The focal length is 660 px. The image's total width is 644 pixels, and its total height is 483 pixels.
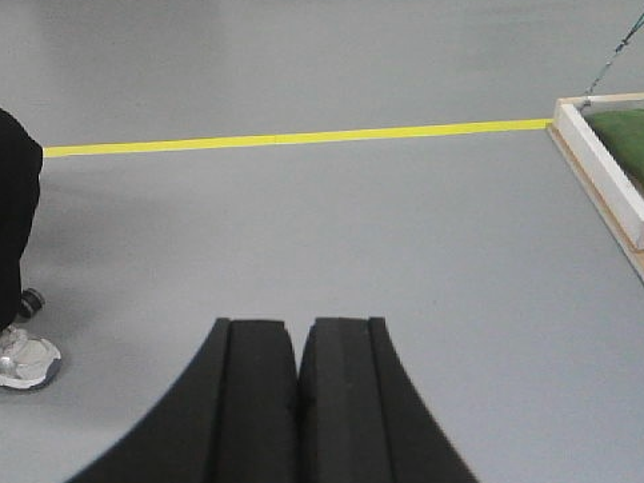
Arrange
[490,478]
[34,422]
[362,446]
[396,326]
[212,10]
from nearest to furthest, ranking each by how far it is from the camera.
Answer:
[362,446], [490,478], [34,422], [396,326], [212,10]

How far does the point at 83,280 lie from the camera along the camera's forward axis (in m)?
1.458

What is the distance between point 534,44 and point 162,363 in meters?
1.714

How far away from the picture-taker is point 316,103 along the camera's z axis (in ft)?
6.682

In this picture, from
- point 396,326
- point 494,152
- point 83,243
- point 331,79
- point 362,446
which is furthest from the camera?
point 331,79

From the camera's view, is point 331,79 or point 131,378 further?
point 331,79

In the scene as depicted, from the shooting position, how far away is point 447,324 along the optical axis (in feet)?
4.310

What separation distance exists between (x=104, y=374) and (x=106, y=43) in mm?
1652

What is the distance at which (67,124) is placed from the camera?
2.009 m

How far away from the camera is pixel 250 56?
2331mm

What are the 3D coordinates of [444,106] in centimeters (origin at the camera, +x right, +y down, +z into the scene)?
(37.0, -40.9, 198.1)

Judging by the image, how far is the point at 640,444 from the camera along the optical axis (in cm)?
110.1

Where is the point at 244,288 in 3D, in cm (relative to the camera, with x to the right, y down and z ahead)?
(-16.6, 10.1, 141.2)

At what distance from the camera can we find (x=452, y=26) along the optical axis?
244.1 cm

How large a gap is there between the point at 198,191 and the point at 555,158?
0.936 m

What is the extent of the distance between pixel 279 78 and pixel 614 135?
3.466 feet

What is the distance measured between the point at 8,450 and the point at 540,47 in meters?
1.984

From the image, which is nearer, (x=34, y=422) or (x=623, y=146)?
(x=34, y=422)

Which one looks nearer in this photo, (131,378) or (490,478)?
(490,478)

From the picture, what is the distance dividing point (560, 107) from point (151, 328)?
3.938ft

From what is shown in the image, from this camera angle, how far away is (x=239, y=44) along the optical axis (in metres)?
2.422

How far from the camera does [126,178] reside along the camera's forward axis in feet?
5.774

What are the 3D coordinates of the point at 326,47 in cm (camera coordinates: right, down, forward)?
(1.4, -70.7, 235.9)
